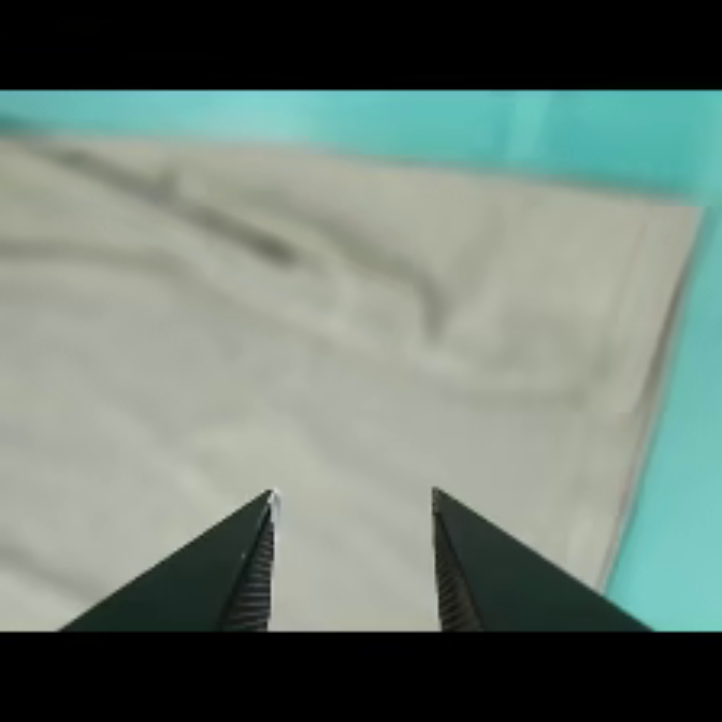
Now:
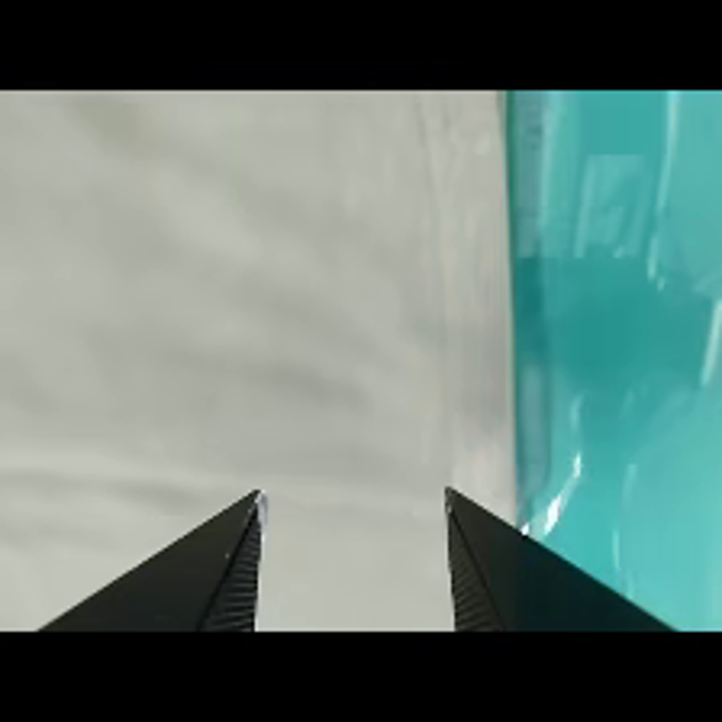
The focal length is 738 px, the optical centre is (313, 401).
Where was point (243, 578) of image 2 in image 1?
on the gripper
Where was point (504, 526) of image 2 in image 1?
on the gripper
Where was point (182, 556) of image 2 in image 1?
on the gripper
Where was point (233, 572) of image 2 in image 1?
on the gripper
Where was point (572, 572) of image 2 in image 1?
on the gripper
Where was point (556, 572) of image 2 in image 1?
on the gripper
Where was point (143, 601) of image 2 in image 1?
on the gripper
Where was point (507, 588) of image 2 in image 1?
on the gripper
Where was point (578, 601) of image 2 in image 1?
on the gripper
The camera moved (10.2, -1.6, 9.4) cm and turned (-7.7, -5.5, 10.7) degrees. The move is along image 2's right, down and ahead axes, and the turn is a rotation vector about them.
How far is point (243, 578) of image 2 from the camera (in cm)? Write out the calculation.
In image 1: it moves with the camera, so can't triangulate
Depth by eye ≈ 14.5 cm
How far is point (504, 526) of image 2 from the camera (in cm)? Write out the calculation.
In image 1: it moves with the camera, so can't triangulate
Depth by eye ≈ 14.8 cm
